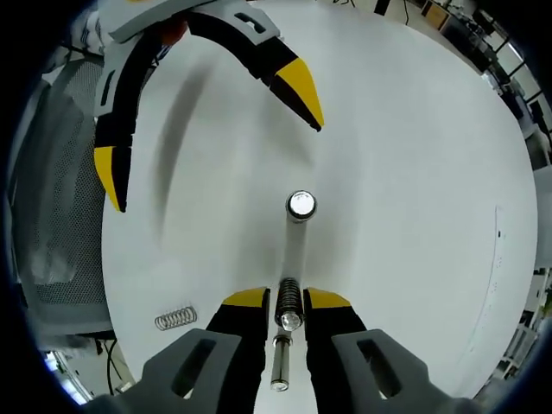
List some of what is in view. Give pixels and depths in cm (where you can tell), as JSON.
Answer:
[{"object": "loose spring", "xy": [176, 320], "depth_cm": 13.7}, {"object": "mesh chair", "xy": [60, 216]}]

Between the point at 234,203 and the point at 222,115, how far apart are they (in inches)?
3.55

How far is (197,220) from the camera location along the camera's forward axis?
0.148 meters

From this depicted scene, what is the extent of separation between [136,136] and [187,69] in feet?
0.371

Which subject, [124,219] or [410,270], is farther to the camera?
[124,219]

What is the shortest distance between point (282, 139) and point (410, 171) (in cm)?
12.6

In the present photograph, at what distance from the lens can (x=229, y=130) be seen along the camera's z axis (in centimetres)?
15.6

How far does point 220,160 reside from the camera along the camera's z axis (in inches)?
6.02

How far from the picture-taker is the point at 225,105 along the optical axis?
0.528ft

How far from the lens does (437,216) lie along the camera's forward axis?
5.20 inches

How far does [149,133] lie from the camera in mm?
166

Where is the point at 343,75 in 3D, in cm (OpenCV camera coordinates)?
(7.4, -14.9, 15.8)

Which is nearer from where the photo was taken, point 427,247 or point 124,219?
point 427,247

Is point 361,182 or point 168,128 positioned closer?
point 361,182

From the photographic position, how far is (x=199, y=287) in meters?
0.140

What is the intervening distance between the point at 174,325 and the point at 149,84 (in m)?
0.322

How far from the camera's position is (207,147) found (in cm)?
15.6

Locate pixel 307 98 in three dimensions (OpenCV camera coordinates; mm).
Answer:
(19, -66, 96)
